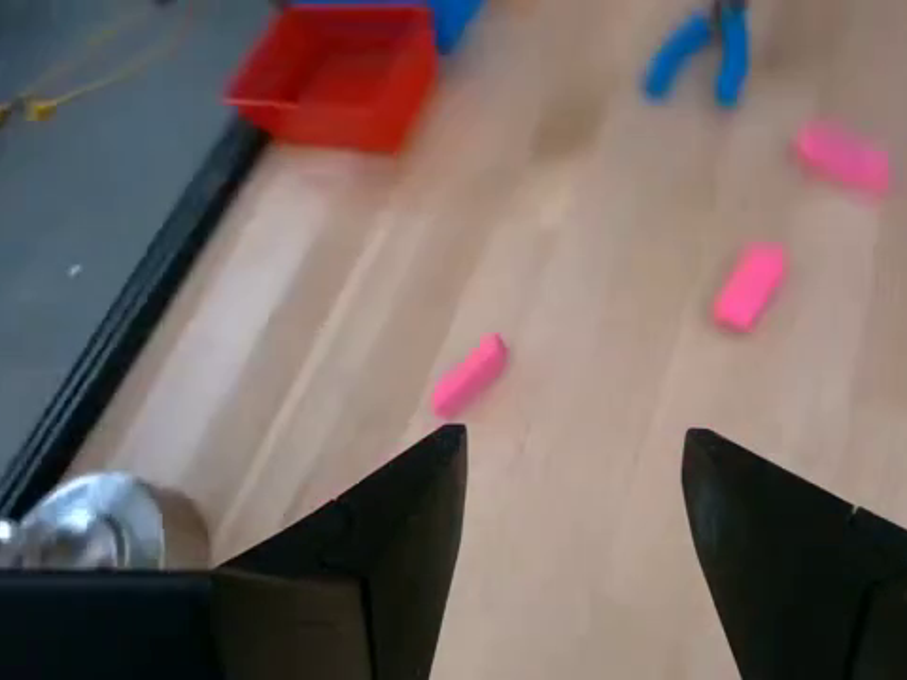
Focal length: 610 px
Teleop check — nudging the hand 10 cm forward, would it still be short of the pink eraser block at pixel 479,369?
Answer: yes
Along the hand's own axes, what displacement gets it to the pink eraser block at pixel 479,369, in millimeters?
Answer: 33 to the left, 80 down, 239 forward
